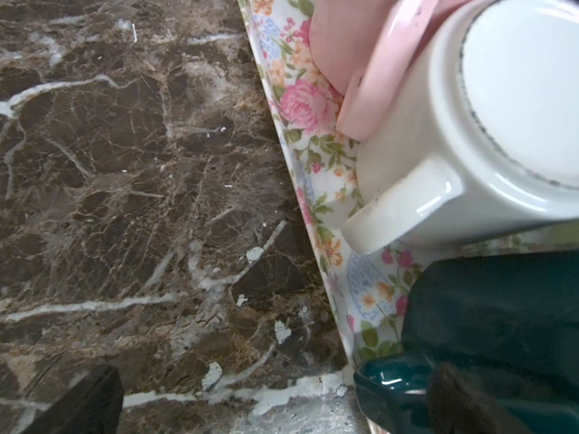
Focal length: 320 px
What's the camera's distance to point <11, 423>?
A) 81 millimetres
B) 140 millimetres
B) 140 millimetres
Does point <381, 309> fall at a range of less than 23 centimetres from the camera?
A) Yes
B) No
A) Yes
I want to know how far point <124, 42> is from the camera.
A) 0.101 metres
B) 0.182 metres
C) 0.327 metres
B) 0.182 metres
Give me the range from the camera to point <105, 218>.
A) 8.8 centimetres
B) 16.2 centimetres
B) 16.2 centimetres
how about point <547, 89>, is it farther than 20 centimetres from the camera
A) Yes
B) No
B) No
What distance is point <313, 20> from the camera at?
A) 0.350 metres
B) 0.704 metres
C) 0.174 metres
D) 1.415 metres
C) 0.174 metres
